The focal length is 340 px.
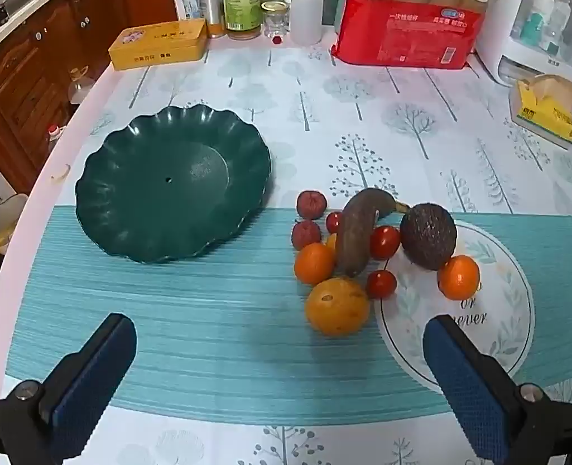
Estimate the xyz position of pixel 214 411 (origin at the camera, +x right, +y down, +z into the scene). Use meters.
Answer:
(-0.062, 0.157, 0.267)

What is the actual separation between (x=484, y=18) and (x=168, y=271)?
670mm

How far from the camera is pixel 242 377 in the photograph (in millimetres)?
285

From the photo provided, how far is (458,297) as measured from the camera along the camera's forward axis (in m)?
0.307

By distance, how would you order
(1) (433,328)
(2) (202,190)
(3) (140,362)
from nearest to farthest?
(1) (433,328)
(3) (140,362)
(2) (202,190)

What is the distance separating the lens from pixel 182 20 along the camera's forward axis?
597 millimetres

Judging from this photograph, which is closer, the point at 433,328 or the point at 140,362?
the point at 433,328

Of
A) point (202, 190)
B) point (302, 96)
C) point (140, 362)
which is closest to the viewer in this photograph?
point (140, 362)

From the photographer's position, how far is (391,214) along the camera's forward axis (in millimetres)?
383

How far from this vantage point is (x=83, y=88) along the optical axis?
1383 mm

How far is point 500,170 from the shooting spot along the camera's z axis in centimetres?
43.1

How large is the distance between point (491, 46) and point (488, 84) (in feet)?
0.274

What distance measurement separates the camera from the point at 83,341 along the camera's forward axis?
29.1 centimetres

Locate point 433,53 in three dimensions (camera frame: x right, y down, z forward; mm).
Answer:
(277, -328, 533)

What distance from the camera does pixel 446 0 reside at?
42.9cm

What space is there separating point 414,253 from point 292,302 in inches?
5.04

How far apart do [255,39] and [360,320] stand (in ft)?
1.881

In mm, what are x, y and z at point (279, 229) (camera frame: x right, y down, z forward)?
(-7, -4, 368)

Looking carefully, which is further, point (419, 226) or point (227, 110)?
point (227, 110)

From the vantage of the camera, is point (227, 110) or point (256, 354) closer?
point (256, 354)

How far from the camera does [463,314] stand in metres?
0.318

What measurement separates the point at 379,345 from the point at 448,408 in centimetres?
9.7

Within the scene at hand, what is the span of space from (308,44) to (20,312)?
2.114 ft
